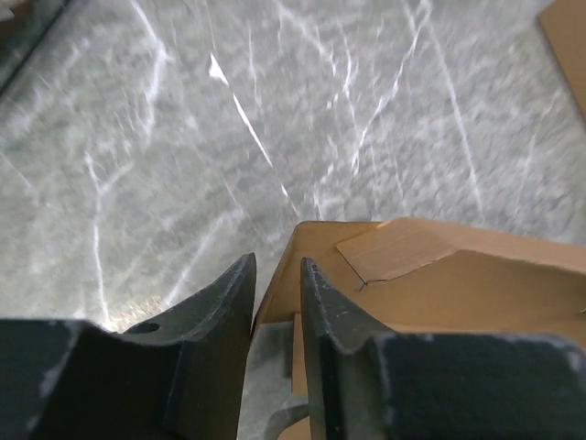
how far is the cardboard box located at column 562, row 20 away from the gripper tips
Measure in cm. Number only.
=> 42
